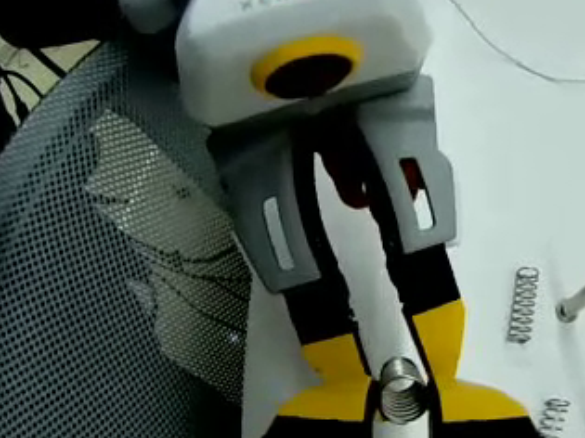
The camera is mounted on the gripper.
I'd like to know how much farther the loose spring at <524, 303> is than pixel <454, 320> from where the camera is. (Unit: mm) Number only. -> 88
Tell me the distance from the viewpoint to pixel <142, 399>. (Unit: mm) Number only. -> 209
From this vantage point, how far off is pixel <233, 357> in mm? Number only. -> 277
